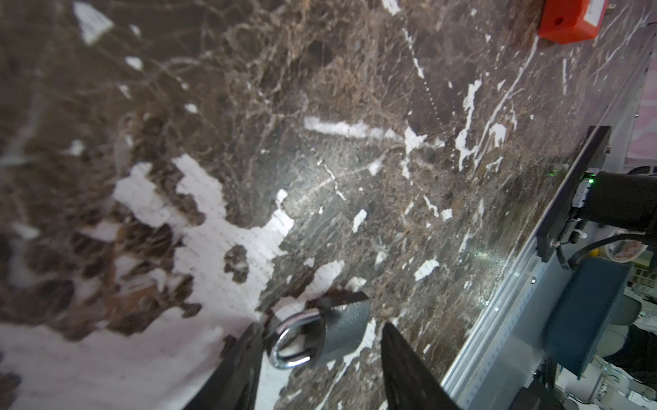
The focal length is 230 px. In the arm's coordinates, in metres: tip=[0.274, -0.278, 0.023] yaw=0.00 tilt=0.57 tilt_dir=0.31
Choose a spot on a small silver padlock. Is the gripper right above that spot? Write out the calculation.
Small silver padlock: at (332, 325)
Where the gripper would land: (306, 322)
Gap right in the image ≈ 0.010 m
Gap up in the image ≈ -0.002 m
Image right, in the arm's axes = (cos(yaw), sin(yaw)) = (cos(0.00), sin(0.00)) = (1.000, 0.000)
Image up, in the arm's axes = (-sin(yaw), cos(yaw)) = (0.000, 1.000)
Move = gap right × image right + gap up × image up = 0.010 × (1.000, 0.000) + (-0.002) × (0.000, 1.000) = (0.010, -0.002) m
Target = tip + move = (0.274, -0.278) + (0.010, -0.002) = (0.284, -0.280) m
Length of the move = √(0.010² + (-0.002)²) = 0.010 m
Lined up (within 0.02 m)? 0.010 < 0.02, so yes
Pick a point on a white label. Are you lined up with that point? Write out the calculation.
White label: at (589, 16)
Where the gripper would land: (306, 322)
Gap right in the image ≈ 0.205 m
Gap up in the image ≈ 0.142 m
Image right, in the arm's axes = (cos(yaw), sin(yaw)) = (cos(0.00), sin(0.00)) = (1.000, 0.000)
Image up, in the arm's axes = (-sin(yaw), cos(yaw)) = (0.000, 1.000)
Move = gap right × image right + gap up × image up = 0.205 × (1.000, 0.000) + 0.142 × (0.000, 1.000) = (0.205, 0.142) m
Target = tip + move = (0.274, -0.278) + (0.205, 0.142) = (0.479, -0.136) m
Length of the move = √(0.205² + 0.142²) = 0.249 m
Lined up (within 0.02 m)? 0.249 ≥ 0.02, so no
